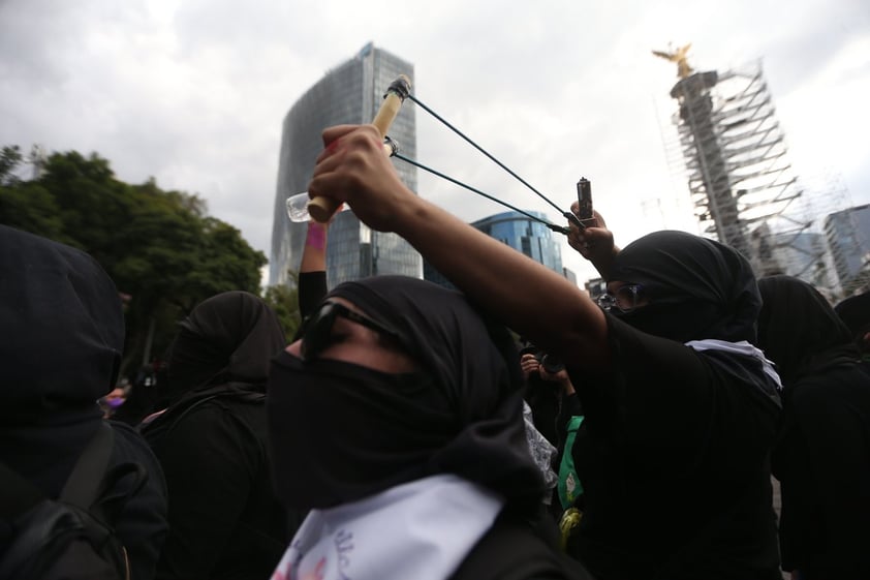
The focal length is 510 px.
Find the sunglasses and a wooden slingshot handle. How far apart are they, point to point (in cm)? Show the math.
Sunglasses: at (323, 328), depth ≈ 53.5 cm
Wooden slingshot handle: at (382, 126), depth ≈ 63.7 cm
Difference in the image plane ≈ 24.8 cm
Depth difference = 63.7 − 53.5 = 10.2 cm
Straight-line distance = √(difference in the image plane² + depth difference²) = √(24.8² + 10.2²) = 26.8 cm
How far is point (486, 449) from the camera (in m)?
0.47
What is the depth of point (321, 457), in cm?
51.9
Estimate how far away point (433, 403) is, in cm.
52.1
